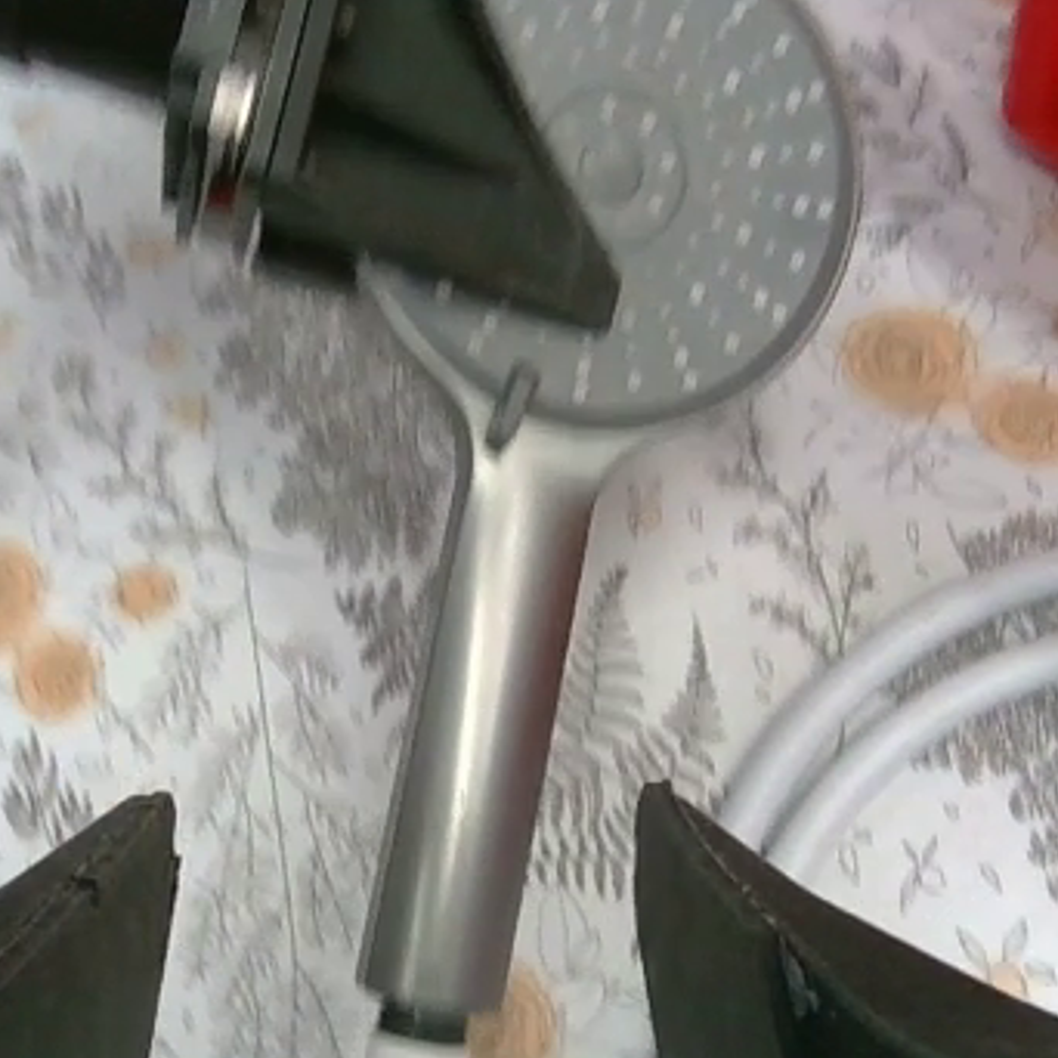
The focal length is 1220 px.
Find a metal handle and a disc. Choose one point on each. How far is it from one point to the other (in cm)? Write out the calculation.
Metal handle: at (487, 700), depth ~ 25.3 cm
Disc: at (672, 63), depth ~ 26.8 cm
Difference across the image ~ 14.7 cm
Depth difference = 26.8 - 25.3 = 1.5 cm
Straight-line distance = sqrt(difference across the image**2 + depth difference**2) = sqrt(14.7**2 + 1.5**2) = 14.8 cm
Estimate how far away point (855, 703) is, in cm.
32.7
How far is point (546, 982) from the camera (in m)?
0.328
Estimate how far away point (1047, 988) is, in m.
0.304
